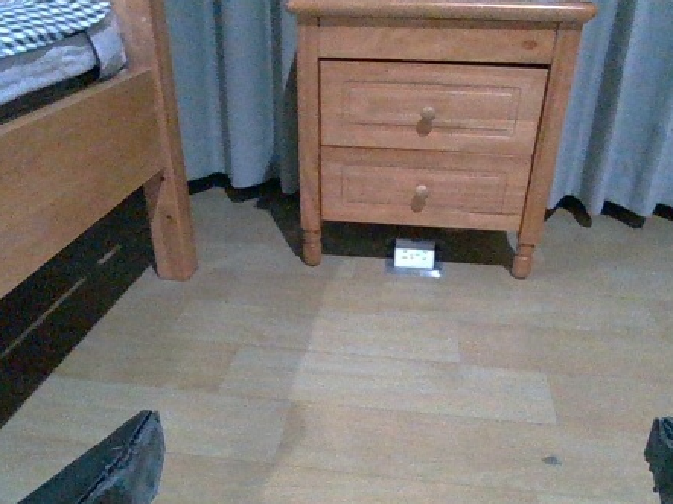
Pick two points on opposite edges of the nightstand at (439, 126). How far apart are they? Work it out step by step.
Real size: about 43.5 cm
Edge pixels: (299, 117), (559, 134)
Size in the image = sqrt((559 - 299)^2 + (134 - 117)^2) = 261 px
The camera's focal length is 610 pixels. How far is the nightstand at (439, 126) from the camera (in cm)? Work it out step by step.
Depth = focal length * real size / size in the image = 610 * 43.5 / 261 = 101.7 cm
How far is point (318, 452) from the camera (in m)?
0.789
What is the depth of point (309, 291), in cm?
114.7
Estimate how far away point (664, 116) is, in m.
1.215
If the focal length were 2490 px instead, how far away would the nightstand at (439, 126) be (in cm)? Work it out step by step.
Depth = focal length * real size / size in the image = 2490 * 43.5 / 261 = 415.0 cm
